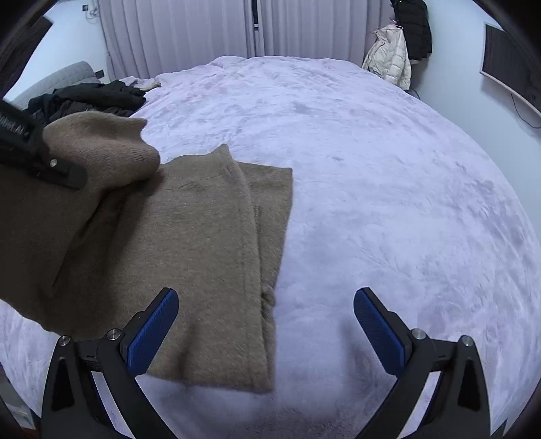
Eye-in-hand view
Are the camera and the spot at [326, 277] separated by more than 7.7 centimeters? Answer: yes
Camera distance of the spot at [405, 333]? Answer: 6.4 centimeters
Compared with the spot at [336, 302], is the spot at [205, 240] closer to the camera? Answer: no
For this image, determine the depth of the spot at [413, 196]. Answer: 21.2 centimeters
